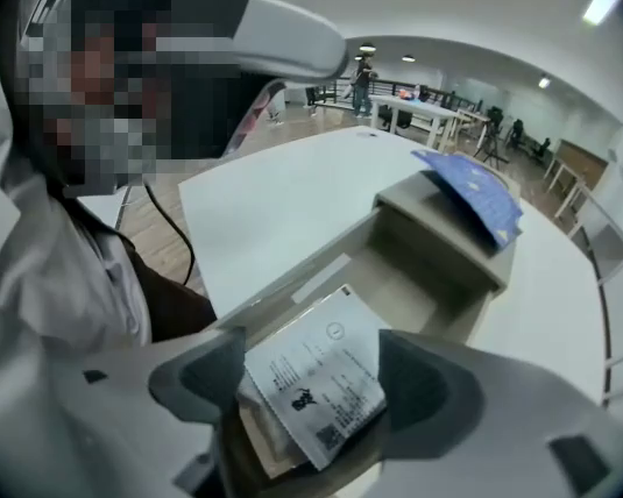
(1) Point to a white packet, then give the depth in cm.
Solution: (x=309, y=355), 11.8 centimetres
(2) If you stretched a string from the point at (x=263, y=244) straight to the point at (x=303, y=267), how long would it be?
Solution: 9.2 centimetres.
